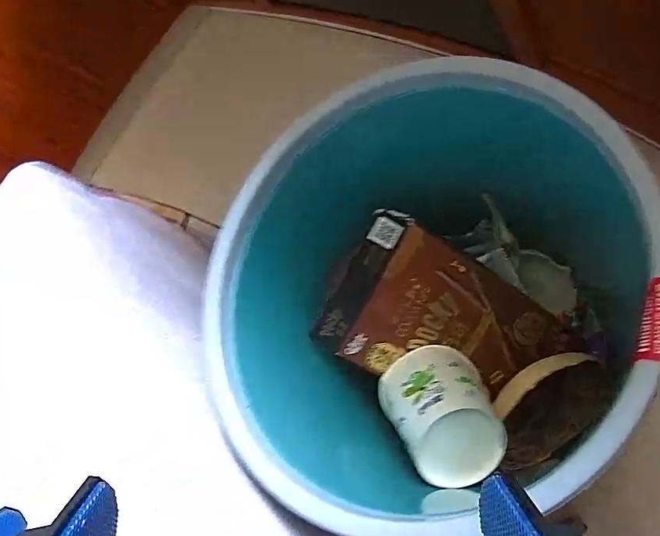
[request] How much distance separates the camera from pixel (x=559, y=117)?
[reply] 19.5 centimetres.
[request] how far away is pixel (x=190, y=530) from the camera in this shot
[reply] Close to 16.9 centimetres.
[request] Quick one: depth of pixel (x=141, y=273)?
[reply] Somewhere near 36.4 centimetres.
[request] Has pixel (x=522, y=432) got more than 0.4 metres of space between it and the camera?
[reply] no
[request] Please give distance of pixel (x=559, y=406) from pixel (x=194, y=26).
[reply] Looks like 140.3 centimetres.
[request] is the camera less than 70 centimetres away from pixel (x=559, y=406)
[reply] yes
